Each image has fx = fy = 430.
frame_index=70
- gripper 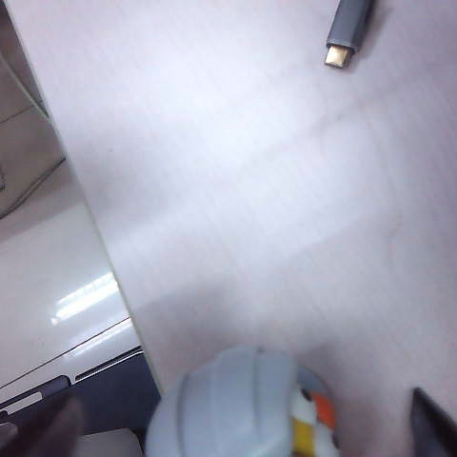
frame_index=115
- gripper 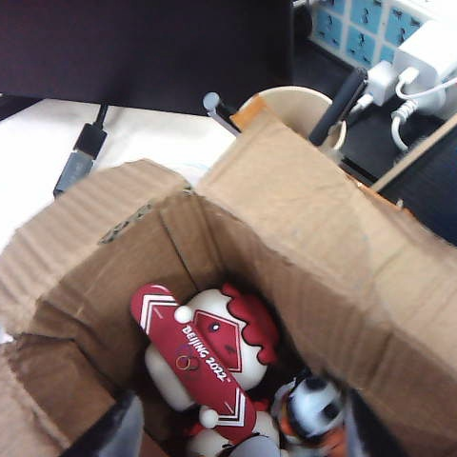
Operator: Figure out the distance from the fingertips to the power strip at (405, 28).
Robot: It measures 13.5 inches.
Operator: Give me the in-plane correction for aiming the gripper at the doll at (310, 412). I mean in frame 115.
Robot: Approximately 0.7 inches right and 3.9 inches down.
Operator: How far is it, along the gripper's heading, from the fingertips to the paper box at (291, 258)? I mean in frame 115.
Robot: Approx. 3.6 inches.
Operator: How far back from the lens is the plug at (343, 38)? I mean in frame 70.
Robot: I'd estimate 6.2 inches.
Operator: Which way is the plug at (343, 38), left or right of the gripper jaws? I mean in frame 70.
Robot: Right, judging by the image.
